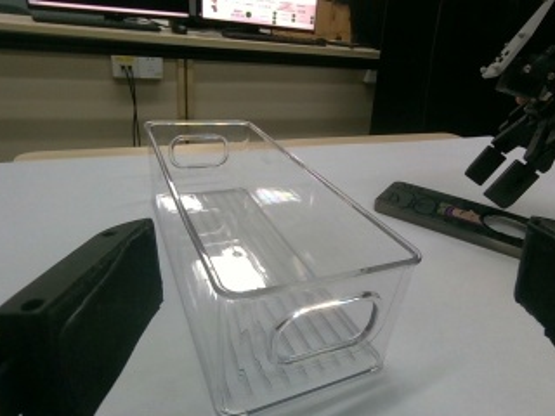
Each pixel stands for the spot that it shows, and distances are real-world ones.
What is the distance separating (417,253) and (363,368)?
70 mm

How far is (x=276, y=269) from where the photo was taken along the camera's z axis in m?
0.279

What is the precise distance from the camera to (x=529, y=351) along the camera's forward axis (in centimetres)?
22.0

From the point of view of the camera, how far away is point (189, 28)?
1744 millimetres

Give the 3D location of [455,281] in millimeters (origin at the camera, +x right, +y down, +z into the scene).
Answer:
(137, 57, 282)

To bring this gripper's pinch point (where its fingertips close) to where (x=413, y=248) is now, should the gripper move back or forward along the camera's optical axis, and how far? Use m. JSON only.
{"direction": "forward", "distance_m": 0.066}

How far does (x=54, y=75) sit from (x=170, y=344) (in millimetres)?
1400

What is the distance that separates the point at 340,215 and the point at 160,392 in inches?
5.40

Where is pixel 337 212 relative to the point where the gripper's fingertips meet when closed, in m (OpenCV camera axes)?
(0.021, -0.005, 0.123)

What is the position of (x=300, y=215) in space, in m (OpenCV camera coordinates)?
(0.018, 0.006, 0.287)

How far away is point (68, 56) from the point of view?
1.308m

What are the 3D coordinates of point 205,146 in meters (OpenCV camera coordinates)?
(-0.072, -0.062, 0.383)

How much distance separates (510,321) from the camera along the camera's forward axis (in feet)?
0.800

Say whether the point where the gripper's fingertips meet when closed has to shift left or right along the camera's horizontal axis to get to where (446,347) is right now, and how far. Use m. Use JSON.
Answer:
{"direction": "right", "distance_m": 0.085}

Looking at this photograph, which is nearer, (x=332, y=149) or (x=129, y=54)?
(x=332, y=149)

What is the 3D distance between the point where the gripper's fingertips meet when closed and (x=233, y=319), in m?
0.061

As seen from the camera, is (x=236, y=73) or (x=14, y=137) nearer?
(x=14, y=137)

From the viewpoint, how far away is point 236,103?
1.691 m

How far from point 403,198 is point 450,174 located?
0.162 m

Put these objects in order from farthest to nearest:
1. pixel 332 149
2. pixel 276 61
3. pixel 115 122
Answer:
pixel 115 122
pixel 276 61
pixel 332 149

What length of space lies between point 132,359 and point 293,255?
5.34 inches

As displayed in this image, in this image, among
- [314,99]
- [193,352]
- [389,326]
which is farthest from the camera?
[314,99]

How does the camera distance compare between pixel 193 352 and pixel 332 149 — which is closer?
pixel 193 352

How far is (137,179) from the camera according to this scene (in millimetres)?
414

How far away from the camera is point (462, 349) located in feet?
0.720

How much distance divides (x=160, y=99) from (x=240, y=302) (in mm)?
1510

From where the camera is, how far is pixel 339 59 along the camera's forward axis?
1391 mm
